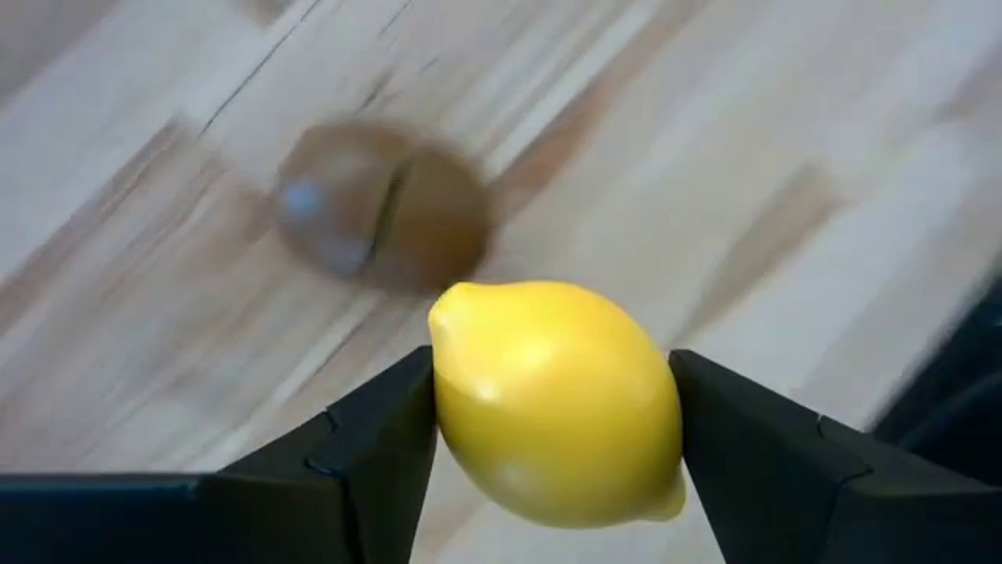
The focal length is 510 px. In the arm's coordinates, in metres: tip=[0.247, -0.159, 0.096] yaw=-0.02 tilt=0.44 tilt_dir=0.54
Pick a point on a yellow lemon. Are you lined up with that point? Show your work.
Yellow lemon: at (558, 398)
Where the gripper would land: (551, 375)
Gap right in the picture ~ -0.011 m
Gap up in the picture ~ 0.005 m (as if seen from straight overhead; perspective puts the point's pixel below the landing spot)
Picture right, in the arm's axes = (cos(yaw), sin(yaw)) = (cos(-0.02), sin(-0.02)) = (1.000, -0.020)
Picture up, in the arm's axes = (-sin(yaw), cos(yaw)) = (0.020, 1.000)
Move = gap right * picture right + gap up * picture up = -0.011 * (1.000, -0.020) + 0.005 * (0.020, 1.000) = (-0.011, 0.005) m
Target = tip + move = (0.247, -0.159) + (-0.011, 0.005) = (0.236, -0.154) m
Length of the move = sqrt((-0.011)**2 + 0.005**2) = 0.012 m
Lined up (within 0.02 m)? 0.012 < 0.02, so yes
